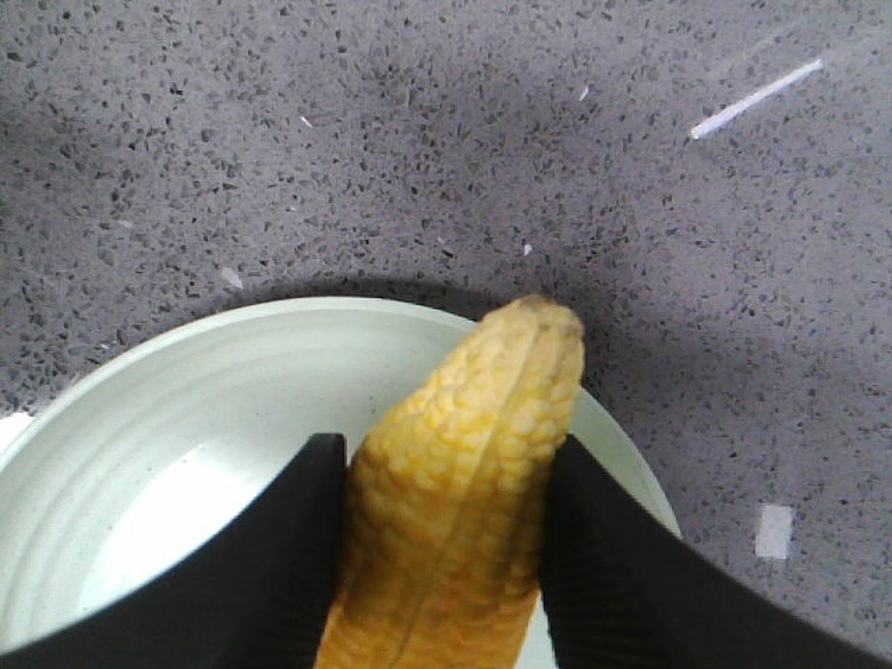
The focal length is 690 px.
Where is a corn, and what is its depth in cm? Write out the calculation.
Pixel: (438, 588)
Edges: (350, 466), (544, 505)
Size in pixels = sqrt((544 - 350)^2 + (505 - 466)^2) = 198 px
Physical size ≈ 3.2 cm
Distance from the camera = focal length * physical size / size in pixels = 690 * 3.2 / 198 = 11.2 cm
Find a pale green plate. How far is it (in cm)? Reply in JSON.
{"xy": [159, 446], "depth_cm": 18.7}
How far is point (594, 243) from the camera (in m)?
0.222
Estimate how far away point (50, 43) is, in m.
0.192
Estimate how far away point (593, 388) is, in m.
0.220
